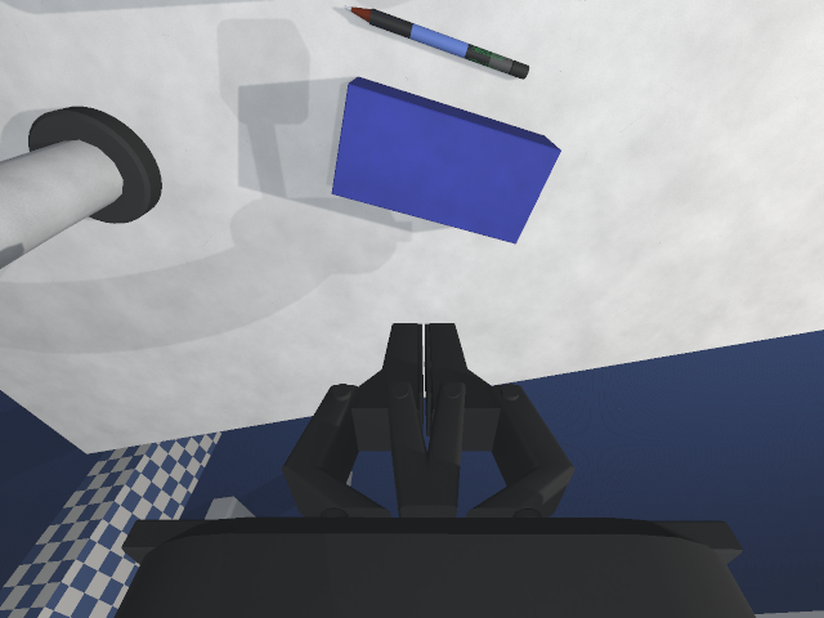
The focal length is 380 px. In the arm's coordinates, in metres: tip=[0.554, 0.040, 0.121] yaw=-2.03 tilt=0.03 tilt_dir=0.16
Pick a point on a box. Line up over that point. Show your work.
Box: pixel (439, 161)
Where the gripper would land: (423, 178)
Gap right in the image ≈ 0.012 m
Gap up in the image ≈ 0.012 m
Image right, in the arm's axes = (cos(yaw), sin(yaw)) = (cos(-2.03), sin(-2.03)) = (-0.443, -0.896)
Image up, in the arm's axes = (-sin(yaw), cos(yaw)) = (0.896, -0.443)
Move = gap right × image right + gap up × image up = 0.012 × (-0.443, -0.896) + 0.012 × (0.896, -0.443) = (0.005, -0.016) m
New position = tip + move = (0.554, 0.040) + (0.005, -0.016) = (0.559, 0.024) m
Distance to move = √(0.005² + (-0.016)²) = 0.017 m
Lined up before the move (within 0.02 m)? 0.017 < 0.02, so yes
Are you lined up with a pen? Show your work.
Pen: pixel (442, 41)
Where the gripper would land: (423, 178)
Gap right in the image ≈ 0.012 m
Gap up in the image ≈ 0.080 m
Image right, in the arm's axes = (cos(yaw), sin(yaw)) = (cos(-2.03), sin(-2.03)) = (-0.443, -0.896)
Image up, in the arm's axes = (-sin(yaw), cos(yaw)) = (0.896, -0.443)
Move = gap right × image right + gap up × image up = 0.012 × (-0.443, -0.896) + 0.080 × (0.896, -0.443) = (0.066, -0.046) m
New position = tip + move = (0.554, 0.040) + (0.066, -0.046) = (0.620, -0.006) m
Distance to move = √(0.066² + (-0.046)²) = 0.080 m
Lined up (within 0.02 m)? 0.080 ≥ 0.02, so no
